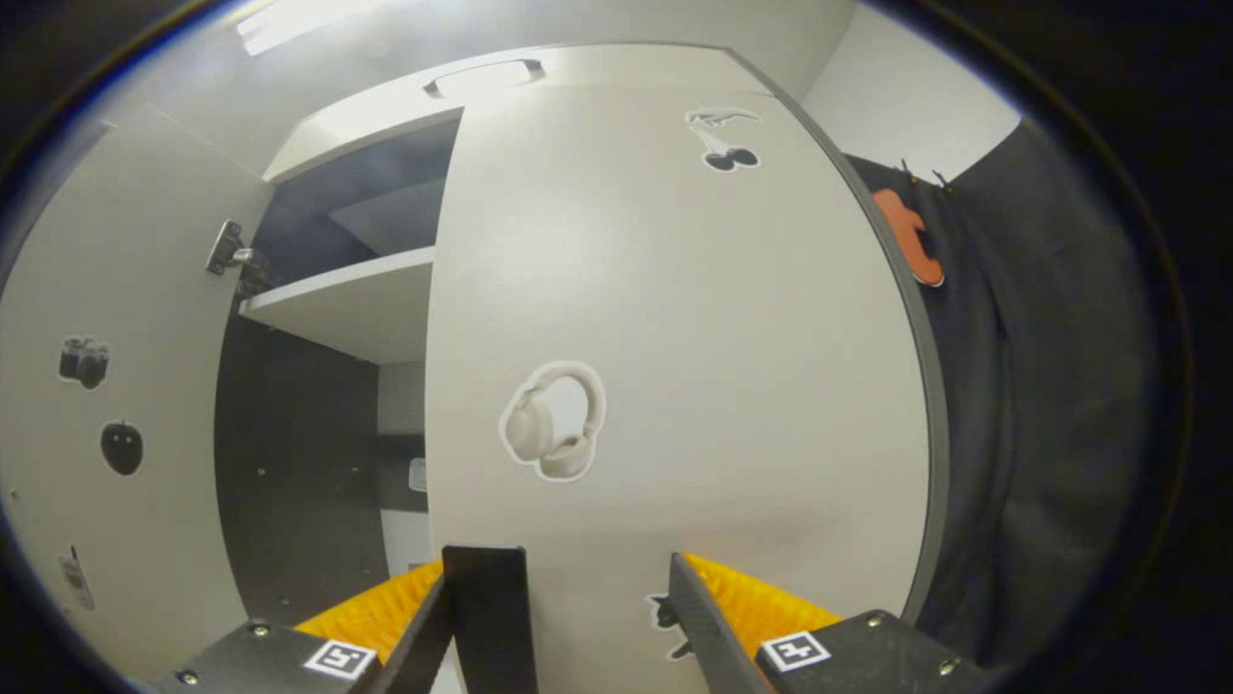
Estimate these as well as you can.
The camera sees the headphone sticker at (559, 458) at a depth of 15.3 cm.
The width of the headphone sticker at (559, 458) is 4.1 cm.
